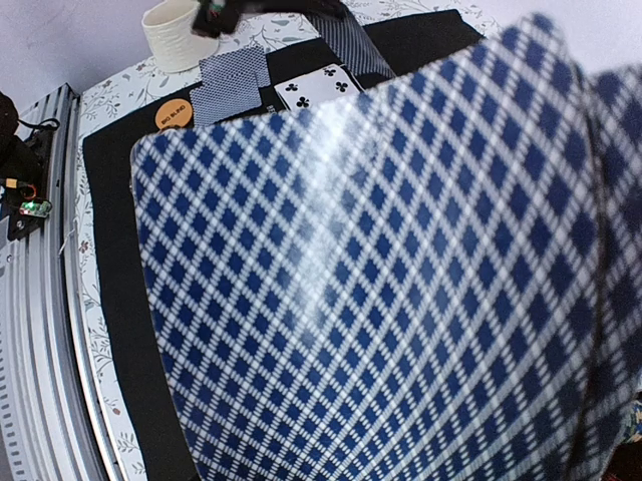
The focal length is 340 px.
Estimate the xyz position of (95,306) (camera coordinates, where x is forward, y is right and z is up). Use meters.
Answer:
(0.285, -0.226, -0.067)

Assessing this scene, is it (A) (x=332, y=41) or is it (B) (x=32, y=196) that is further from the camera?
(B) (x=32, y=196)

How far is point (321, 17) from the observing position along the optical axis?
209 millimetres

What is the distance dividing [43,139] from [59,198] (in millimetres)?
135

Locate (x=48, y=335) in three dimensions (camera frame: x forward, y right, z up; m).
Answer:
(0.274, -0.293, -0.103)

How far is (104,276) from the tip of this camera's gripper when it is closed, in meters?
0.299

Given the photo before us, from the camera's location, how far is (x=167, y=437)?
0.757ft

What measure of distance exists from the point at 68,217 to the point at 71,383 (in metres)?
0.195

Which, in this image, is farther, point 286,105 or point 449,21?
point 449,21

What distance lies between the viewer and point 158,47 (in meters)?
0.383

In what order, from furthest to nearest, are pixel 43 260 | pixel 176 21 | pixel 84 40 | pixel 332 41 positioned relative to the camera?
1. pixel 84 40
2. pixel 176 21
3. pixel 43 260
4. pixel 332 41

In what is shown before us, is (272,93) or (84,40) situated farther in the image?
(84,40)

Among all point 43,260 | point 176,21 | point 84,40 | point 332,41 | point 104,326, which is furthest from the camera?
point 84,40

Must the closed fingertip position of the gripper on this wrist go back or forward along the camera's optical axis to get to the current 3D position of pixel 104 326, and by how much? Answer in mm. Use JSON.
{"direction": "forward", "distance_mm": 183}

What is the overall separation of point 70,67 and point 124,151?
30.9cm

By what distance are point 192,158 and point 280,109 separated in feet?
1.162

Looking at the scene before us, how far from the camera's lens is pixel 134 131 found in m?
0.366

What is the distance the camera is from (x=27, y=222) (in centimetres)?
31.9

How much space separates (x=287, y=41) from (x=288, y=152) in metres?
0.483

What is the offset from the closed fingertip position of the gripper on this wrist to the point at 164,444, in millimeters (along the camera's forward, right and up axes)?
(135, -134, -119)

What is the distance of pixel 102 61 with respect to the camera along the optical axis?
18.40 inches

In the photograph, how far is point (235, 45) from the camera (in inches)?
17.48

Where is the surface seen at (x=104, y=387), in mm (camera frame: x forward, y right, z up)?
(251, -201, -137)

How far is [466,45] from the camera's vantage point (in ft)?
1.372

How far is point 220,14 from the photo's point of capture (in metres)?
0.173

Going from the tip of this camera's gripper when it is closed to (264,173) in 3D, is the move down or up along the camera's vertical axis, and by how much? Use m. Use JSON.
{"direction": "up", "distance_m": 0.061}

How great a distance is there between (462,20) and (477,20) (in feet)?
0.130
